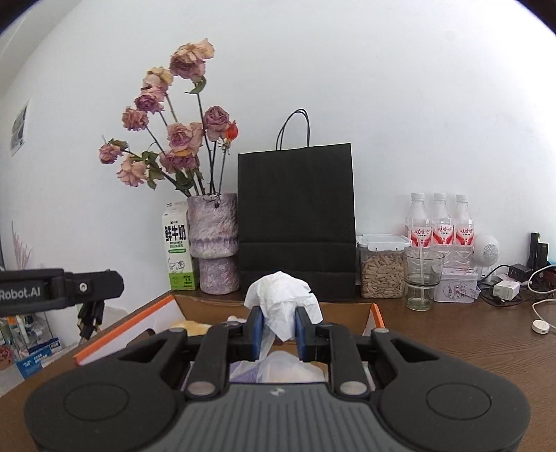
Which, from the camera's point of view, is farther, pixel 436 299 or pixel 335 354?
pixel 436 299

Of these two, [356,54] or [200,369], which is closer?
[200,369]

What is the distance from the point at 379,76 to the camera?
0.510m

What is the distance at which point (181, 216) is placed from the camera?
2.052 feet

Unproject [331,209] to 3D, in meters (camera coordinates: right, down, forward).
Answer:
(0.105, -0.083, 0.505)

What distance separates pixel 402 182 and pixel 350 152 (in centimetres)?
18.4

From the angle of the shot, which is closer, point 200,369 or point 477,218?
point 200,369

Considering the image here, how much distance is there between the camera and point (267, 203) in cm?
54.6

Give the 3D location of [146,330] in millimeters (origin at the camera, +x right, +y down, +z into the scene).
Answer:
(-195, 116, 333)

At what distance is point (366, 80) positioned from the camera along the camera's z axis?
52.1 cm

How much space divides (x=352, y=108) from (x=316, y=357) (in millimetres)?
623

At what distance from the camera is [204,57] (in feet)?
1.151

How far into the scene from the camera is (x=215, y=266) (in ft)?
2.000

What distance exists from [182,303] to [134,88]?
0.796 metres

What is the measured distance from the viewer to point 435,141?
20.14 inches

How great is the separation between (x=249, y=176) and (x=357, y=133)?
28.1 centimetres

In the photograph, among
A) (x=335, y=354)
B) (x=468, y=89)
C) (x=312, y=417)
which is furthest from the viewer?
(x=468, y=89)

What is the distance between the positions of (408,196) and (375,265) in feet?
0.664

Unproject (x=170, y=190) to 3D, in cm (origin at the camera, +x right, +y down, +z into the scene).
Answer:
(-32.7, -18.2, 71.7)

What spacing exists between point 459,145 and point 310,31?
499 mm

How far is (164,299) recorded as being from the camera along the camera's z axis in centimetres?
39.2

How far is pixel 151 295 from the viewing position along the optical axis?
0.817 meters

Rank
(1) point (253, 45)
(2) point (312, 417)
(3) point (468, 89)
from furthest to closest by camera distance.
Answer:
(1) point (253, 45) > (3) point (468, 89) > (2) point (312, 417)
